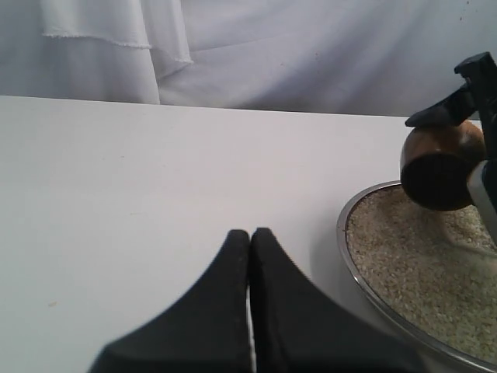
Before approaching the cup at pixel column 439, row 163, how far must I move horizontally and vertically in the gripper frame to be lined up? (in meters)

right by 0.166 m / down by 0.041 m

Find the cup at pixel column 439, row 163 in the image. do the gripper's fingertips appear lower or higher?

lower

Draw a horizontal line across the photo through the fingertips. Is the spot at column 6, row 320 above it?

no

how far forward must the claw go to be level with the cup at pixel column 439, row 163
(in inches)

8.5 in

